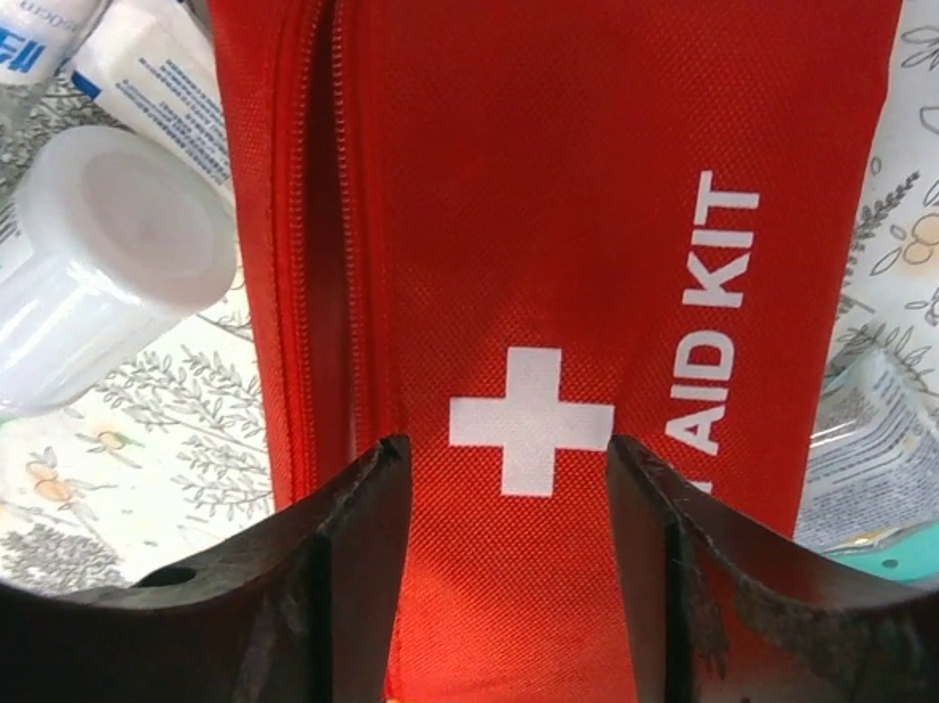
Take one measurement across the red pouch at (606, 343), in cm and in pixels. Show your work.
Actual size ≈ 12.4 cm
Edges: (257, 343), (826, 343)
Size in pixels = 826 − 257 = 569 px
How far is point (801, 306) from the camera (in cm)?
14.8
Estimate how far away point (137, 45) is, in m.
0.14
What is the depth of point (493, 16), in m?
0.13
